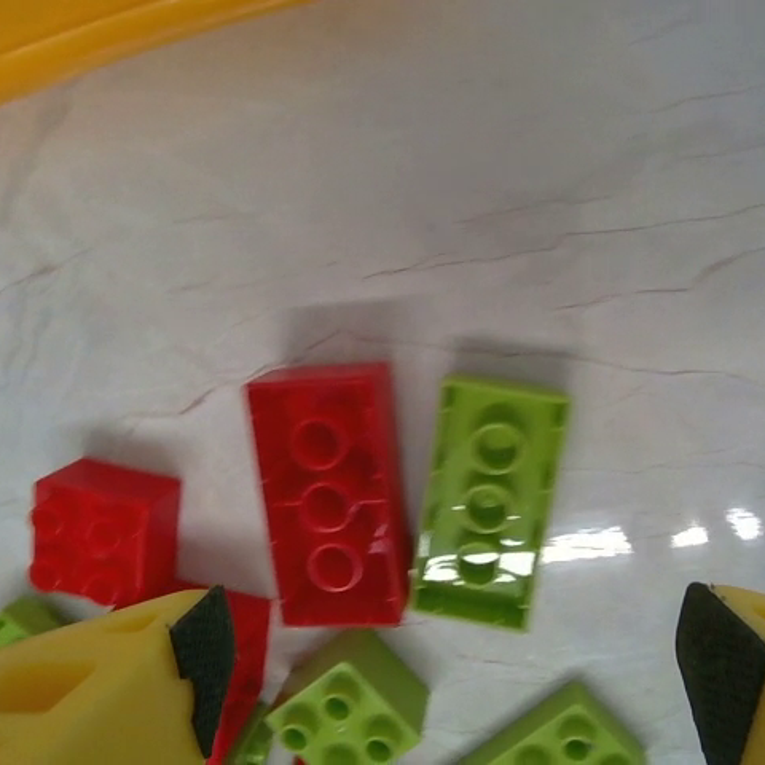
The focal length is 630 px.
Starting your eye at the lime brick @ (491, 498) in the image and moving it to the red brick @ (329, 491), does your gaze move right or left?
A. left
B. right
Answer:
A.
Panning a tight window horizontally from the lime brick @ (491, 498) toward the red brick @ (329, 491): is that a pan to the right or left?
A. right
B. left
Answer:
B.
